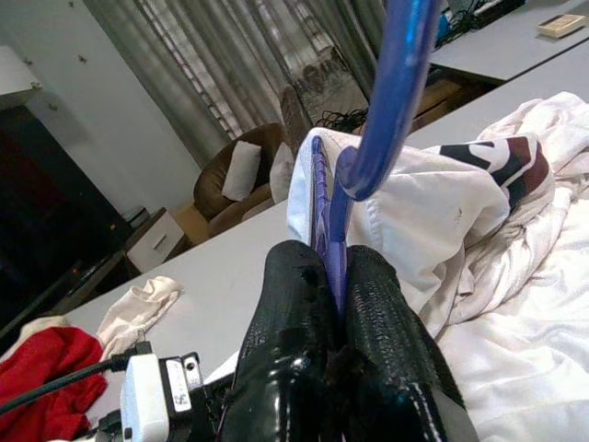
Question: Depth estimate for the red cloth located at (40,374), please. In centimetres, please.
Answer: 55.7 centimeters.

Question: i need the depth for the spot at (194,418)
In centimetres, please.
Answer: 21.1 centimeters.

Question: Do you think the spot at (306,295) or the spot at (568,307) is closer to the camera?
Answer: The spot at (306,295).

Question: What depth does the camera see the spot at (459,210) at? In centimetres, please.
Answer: 23.8 centimeters.

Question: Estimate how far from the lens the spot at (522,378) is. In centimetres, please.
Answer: 23.2 centimeters.

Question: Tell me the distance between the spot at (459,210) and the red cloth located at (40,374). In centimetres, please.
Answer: 62.9 centimeters.

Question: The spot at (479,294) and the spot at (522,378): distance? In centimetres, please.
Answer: 6.5 centimeters.

